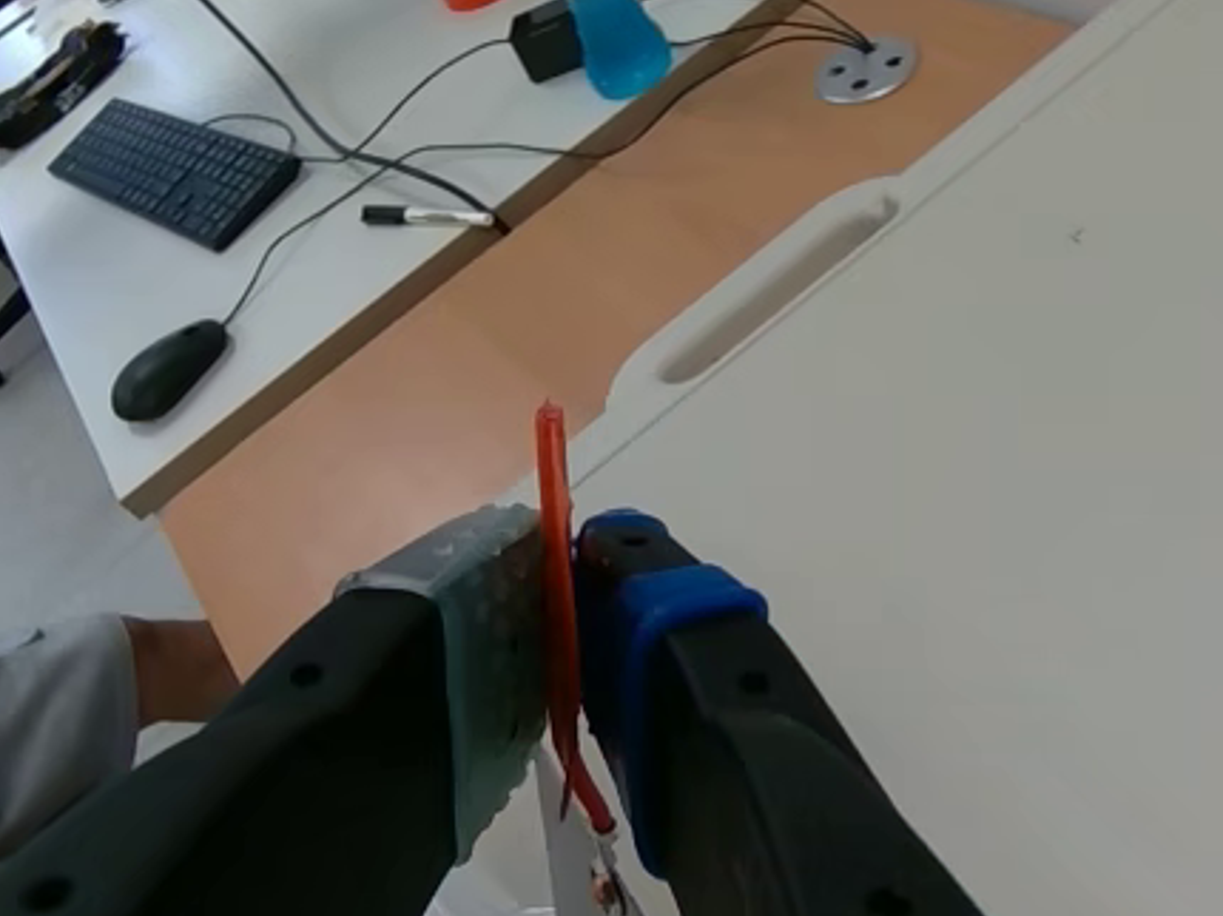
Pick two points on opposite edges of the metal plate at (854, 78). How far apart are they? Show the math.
Actual size ~ 7.1 cm
Opposite edges: (818, 86), (916, 56)
Size in pixels = sqrt((916 - 818)**2 + (86 - 56)**2) = 102 px
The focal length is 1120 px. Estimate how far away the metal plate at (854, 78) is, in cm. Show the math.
Depth = focal length * actual size / size in pixels = 1120 * 7.1 / 102 = 78.0 cm
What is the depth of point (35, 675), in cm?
105.3
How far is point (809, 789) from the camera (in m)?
0.075
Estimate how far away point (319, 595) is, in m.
0.688
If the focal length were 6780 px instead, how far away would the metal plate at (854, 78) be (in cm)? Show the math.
Depth = focal length * actual size / size in pixels = 6780 * 7.1 / 102 = 471.9 cm
